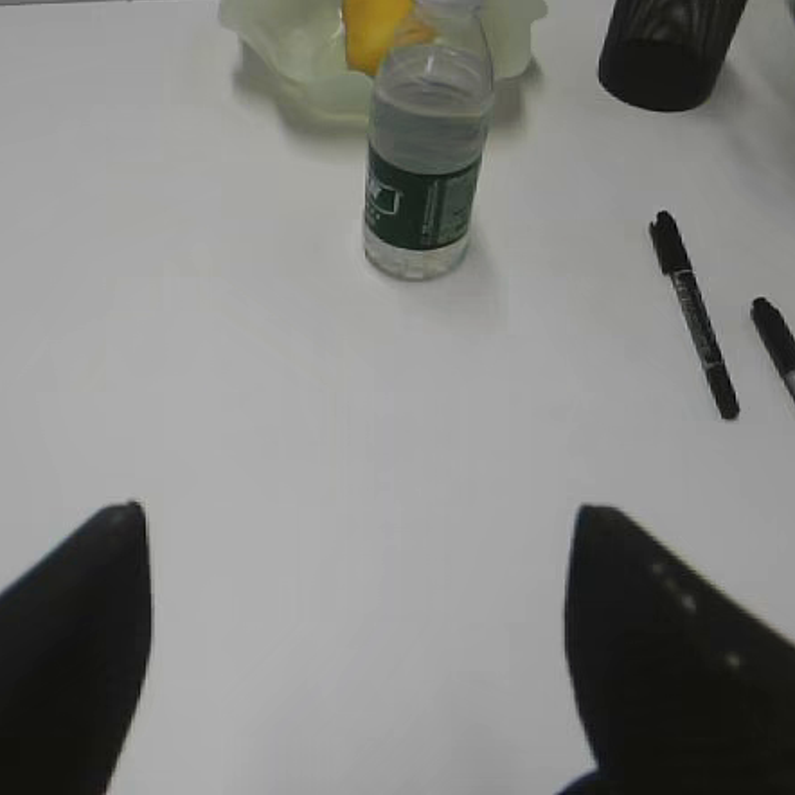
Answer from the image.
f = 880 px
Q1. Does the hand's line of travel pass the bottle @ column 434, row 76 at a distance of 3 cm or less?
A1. Nope.

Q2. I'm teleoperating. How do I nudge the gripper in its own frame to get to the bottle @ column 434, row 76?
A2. Right by 3.9 cm, then up by 4.0 cm, then forward by 31.6 cm.

